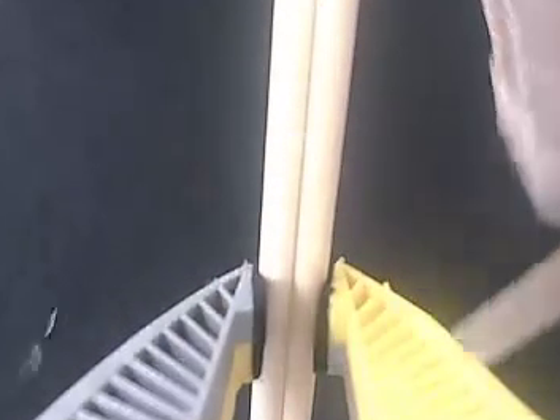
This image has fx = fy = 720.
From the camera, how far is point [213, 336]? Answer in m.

about 0.115 meters

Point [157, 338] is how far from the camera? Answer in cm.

about 11.0 centimeters

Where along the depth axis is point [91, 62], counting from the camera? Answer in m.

about 0.469 meters

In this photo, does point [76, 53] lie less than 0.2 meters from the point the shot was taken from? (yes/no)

no

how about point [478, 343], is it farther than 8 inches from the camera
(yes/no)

yes

